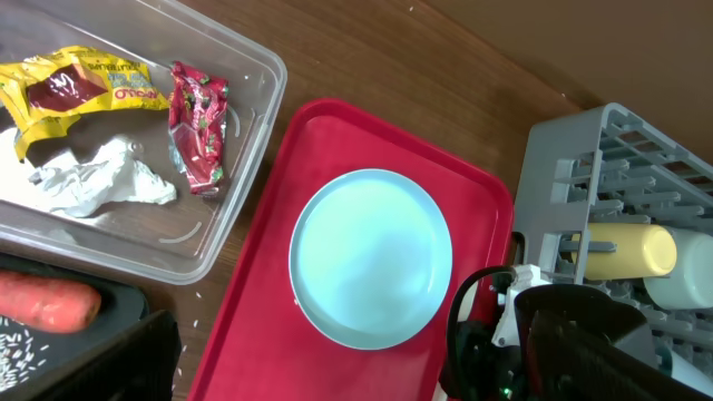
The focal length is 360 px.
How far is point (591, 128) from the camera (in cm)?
41.2
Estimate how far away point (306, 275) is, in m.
0.36
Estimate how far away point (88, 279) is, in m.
0.30
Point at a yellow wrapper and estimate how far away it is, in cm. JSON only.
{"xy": [78, 88], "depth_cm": 26.9}
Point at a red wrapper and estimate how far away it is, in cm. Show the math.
Pixel: (198, 123)
Opposite edges: (193, 193), (200, 71)
Size in the image = √((200 − 193)² + (193 − 71)²) = 122 px
True size ≈ 10.9 cm
Depth = focal length × true size / size in the image = 360 × 10.9 / 122 = 32.2 cm
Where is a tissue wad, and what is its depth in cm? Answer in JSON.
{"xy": [95, 178], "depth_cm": 29.5}
